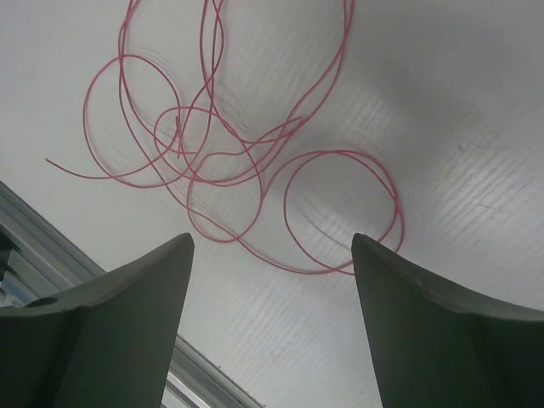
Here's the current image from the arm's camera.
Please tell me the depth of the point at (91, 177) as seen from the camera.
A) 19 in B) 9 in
B
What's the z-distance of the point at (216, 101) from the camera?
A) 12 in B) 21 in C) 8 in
C
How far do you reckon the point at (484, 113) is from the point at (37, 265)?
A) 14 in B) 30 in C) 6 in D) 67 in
A
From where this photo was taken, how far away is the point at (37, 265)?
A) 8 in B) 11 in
B
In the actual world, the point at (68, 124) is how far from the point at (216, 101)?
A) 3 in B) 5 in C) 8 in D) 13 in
B
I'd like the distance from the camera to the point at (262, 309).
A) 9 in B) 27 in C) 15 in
A
